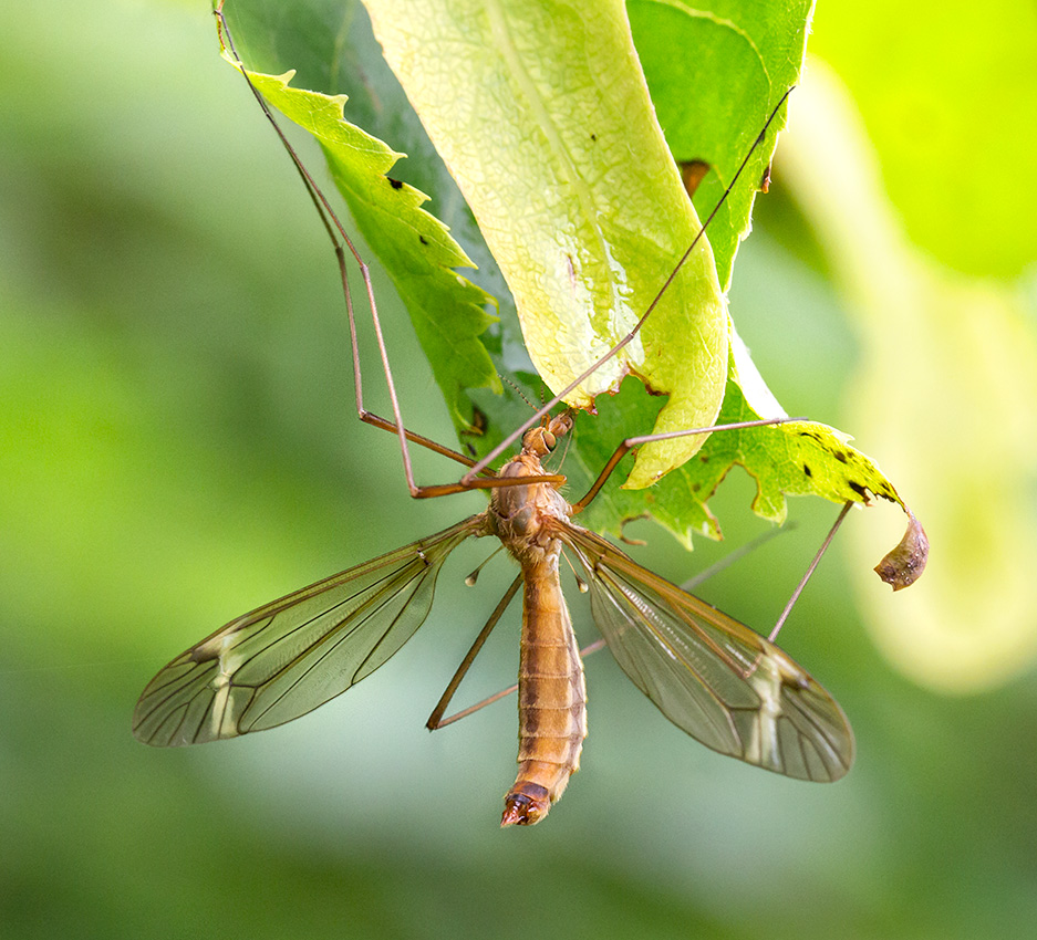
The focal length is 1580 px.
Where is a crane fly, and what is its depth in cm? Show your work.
Pixel: (553, 685)
Opposite edges: (177, 657), (830, 696)
Apparent span = sqrt((830 - 177)^2 + (696 - 657)^2) = 654 px
Physical span ≈ 3.6 cm
Depth = focal length * physical span / apparent span = 1580 * 3.6 / 654 = 8.7 cm
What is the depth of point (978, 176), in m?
0.09
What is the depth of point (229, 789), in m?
0.12
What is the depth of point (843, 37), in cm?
8.6
